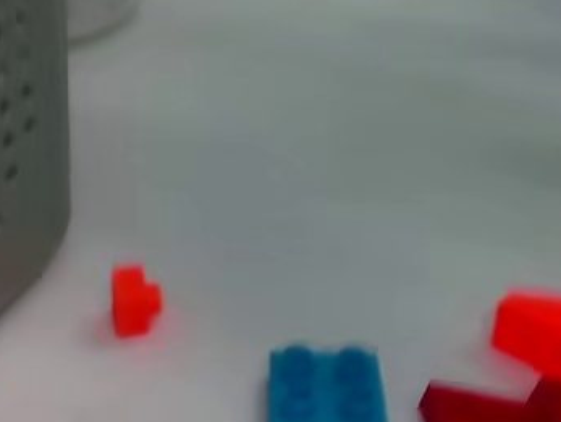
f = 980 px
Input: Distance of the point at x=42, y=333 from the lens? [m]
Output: 0.303
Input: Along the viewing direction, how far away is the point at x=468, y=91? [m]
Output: 0.475
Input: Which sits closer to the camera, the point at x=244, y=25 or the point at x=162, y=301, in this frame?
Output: point at x=162, y=301
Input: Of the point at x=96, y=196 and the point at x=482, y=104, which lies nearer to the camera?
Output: point at x=96, y=196
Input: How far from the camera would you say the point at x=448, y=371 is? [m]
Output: 0.295
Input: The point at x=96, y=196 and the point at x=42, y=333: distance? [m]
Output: 0.084
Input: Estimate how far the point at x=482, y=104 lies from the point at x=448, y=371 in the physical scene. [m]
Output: 0.199
